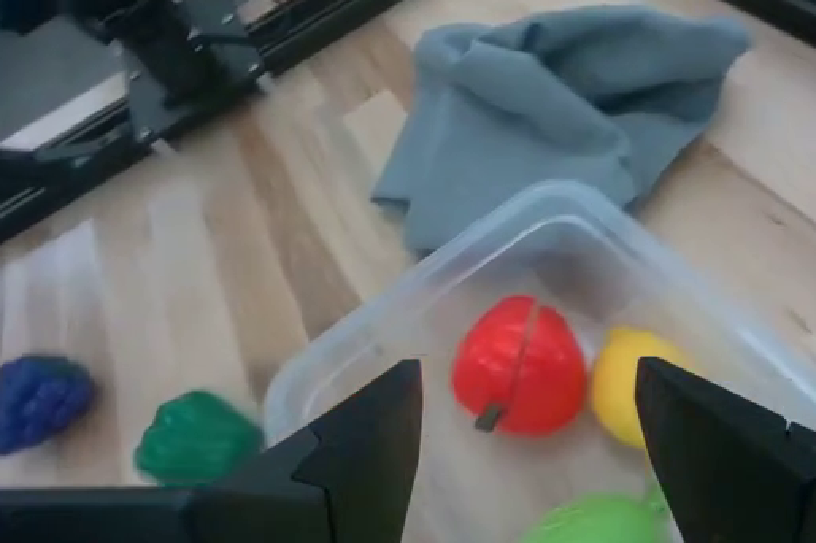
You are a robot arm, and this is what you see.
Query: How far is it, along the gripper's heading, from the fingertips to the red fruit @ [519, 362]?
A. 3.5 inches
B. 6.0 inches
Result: A
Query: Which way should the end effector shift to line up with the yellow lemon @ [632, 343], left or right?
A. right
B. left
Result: A
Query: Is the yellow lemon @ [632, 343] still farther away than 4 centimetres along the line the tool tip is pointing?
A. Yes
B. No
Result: A
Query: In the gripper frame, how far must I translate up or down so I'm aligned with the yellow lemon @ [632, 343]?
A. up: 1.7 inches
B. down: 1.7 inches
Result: B
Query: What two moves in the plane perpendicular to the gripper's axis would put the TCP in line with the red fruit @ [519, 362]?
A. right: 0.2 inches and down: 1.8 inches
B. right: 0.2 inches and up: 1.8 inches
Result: A
